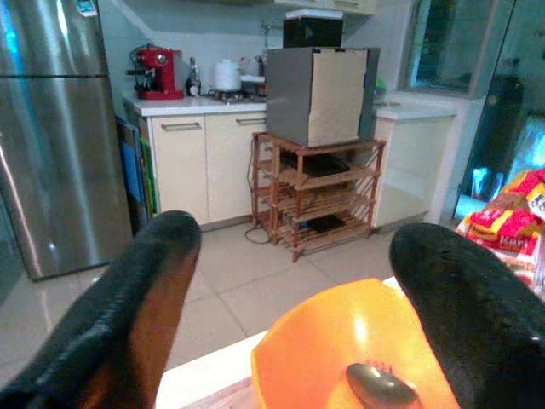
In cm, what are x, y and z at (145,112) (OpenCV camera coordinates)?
(-53.6, -36.8, 144.5)

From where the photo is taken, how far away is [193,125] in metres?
1.57

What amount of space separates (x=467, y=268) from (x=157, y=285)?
66 millimetres

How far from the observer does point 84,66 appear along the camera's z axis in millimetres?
1279

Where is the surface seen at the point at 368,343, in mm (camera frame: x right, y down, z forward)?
(85, 128, 309)

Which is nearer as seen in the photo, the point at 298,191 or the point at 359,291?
the point at 359,291

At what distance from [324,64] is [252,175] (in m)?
0.68

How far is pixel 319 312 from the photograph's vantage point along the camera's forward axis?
312mm

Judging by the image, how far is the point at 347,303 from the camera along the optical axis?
1.049 feet

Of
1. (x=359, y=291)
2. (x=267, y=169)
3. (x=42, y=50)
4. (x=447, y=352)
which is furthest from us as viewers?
(x=267, y=169)

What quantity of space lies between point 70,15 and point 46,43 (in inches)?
5.06

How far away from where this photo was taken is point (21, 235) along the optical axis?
1389mm

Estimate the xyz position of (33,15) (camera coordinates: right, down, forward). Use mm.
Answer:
(-806, -619, 1164)

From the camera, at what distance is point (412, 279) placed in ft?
0.30

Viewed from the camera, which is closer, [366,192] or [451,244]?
[451,244]

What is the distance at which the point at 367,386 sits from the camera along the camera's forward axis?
0.28 meters

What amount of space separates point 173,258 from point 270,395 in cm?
22.1

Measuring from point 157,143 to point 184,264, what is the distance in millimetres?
1545

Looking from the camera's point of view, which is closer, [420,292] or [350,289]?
[420,292]

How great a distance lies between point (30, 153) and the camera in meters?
1.30

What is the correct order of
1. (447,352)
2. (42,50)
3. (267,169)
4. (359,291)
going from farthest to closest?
(267,169)
(42,50)
(359,291)
(447,352)

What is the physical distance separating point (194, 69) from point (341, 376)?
175.4 cm

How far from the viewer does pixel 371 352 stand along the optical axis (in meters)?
0.31
